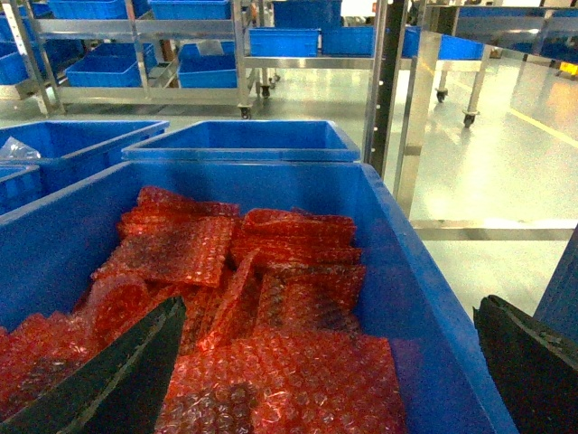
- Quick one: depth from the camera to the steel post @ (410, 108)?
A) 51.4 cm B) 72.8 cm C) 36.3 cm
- B)
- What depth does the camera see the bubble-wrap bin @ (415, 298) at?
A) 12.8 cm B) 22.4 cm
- B)
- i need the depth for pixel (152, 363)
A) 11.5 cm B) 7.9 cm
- B)
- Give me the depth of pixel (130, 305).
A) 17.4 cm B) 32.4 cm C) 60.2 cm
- B)
